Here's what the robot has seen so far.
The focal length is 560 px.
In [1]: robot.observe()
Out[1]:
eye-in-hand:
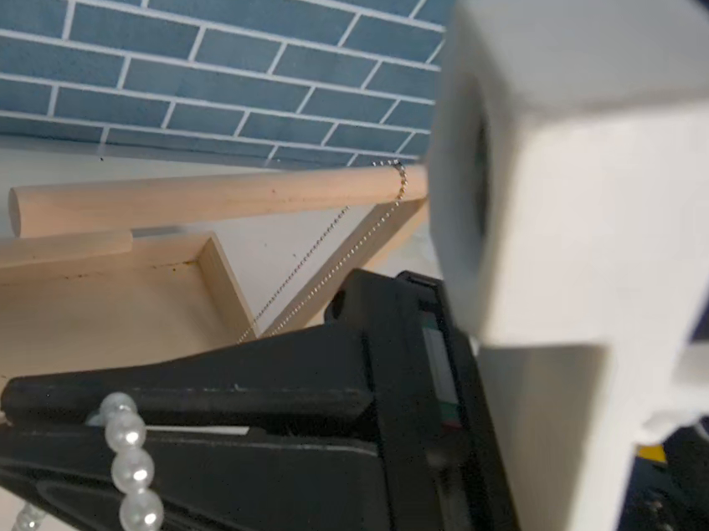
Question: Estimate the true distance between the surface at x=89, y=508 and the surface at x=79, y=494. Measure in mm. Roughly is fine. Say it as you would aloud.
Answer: four millimetres

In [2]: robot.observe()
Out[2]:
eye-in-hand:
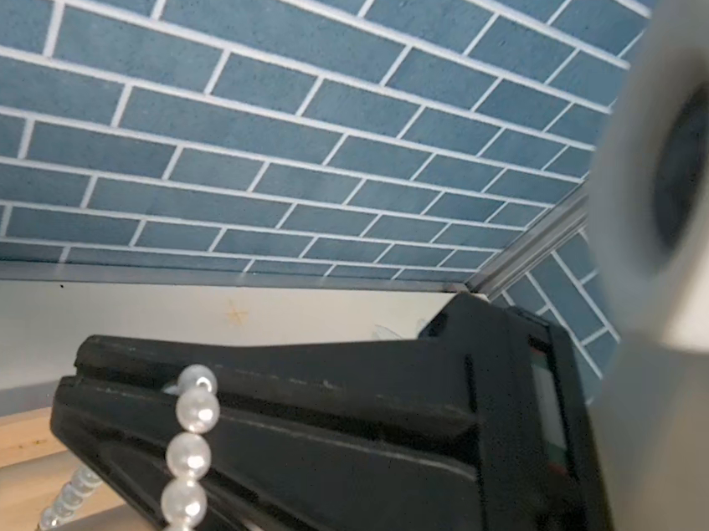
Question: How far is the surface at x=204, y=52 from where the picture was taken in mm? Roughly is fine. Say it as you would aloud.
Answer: three hundred ninety-three millimetres

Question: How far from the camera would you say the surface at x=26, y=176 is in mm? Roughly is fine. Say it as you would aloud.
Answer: three hundred seventy-seven millimetres

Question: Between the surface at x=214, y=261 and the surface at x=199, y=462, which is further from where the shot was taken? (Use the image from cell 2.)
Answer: the surface at x=214, y=261

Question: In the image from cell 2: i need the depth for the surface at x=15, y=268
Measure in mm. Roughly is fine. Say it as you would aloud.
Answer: four hundred twenty-seven millimetres

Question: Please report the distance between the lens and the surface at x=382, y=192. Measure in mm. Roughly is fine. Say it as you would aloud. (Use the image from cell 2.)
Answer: six hundred forty-seven millimetres

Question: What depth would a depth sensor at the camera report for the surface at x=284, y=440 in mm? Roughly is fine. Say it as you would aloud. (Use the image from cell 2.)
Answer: one hundred six millimetres

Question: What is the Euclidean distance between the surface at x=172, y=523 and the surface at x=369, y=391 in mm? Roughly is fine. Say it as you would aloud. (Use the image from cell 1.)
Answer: fifty millimetres

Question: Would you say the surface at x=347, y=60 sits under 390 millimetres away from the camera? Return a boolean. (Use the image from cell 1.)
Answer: false

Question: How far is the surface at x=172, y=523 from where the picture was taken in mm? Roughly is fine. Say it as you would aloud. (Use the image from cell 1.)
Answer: one hundred fourteen millimetres

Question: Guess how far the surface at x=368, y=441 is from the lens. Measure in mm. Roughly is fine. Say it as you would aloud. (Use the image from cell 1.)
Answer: one hundred eighteen millimetres

